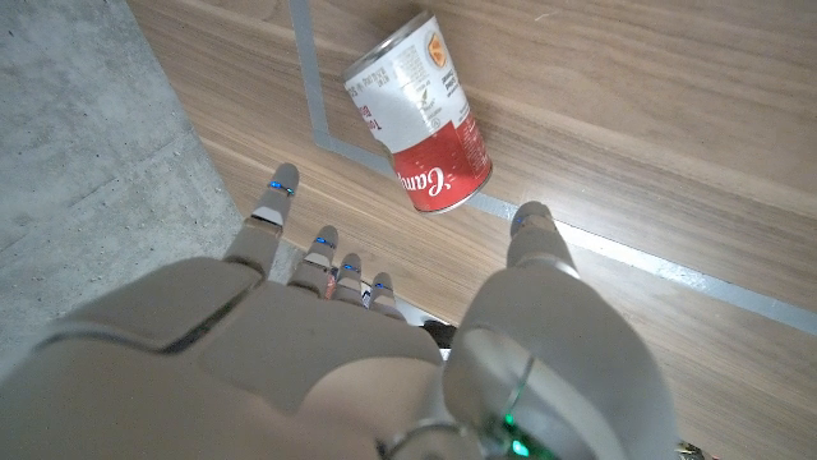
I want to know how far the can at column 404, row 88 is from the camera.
Approximately 15.9 cm
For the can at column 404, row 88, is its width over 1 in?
Yes
